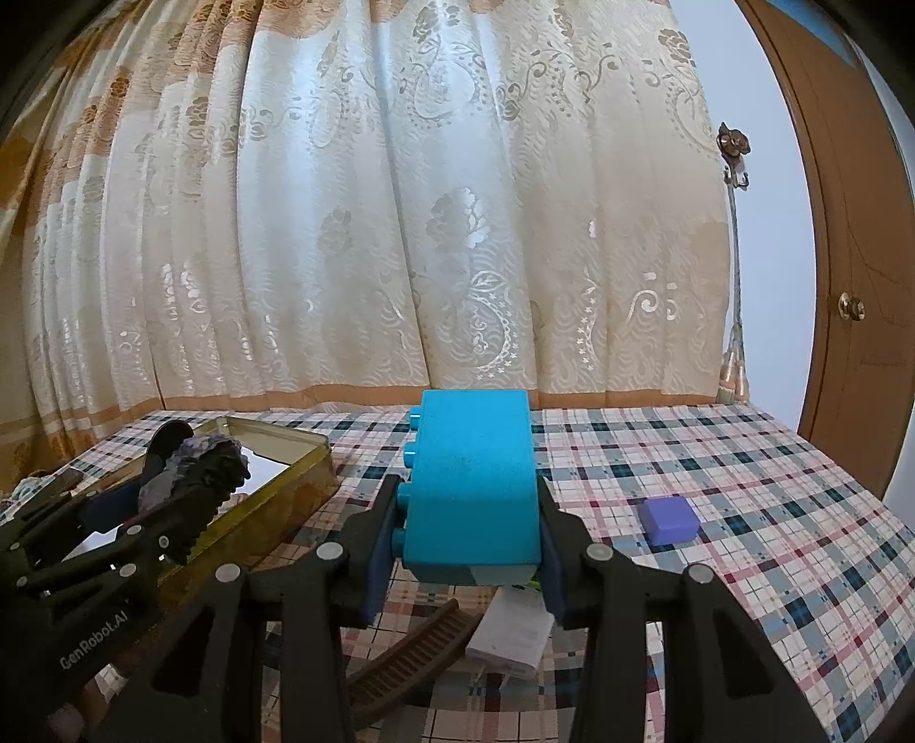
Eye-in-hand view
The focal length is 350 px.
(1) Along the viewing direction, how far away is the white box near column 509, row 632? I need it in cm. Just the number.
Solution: 14.8
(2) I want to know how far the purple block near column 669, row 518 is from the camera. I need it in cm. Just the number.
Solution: 21.9
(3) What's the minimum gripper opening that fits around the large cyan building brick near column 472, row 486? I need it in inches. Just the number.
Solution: 1.7
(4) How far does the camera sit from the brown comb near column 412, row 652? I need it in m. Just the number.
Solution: 0.143
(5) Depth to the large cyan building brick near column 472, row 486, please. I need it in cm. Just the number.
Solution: 10.2
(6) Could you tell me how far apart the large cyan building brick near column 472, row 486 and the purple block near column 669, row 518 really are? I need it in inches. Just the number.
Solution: 8.1
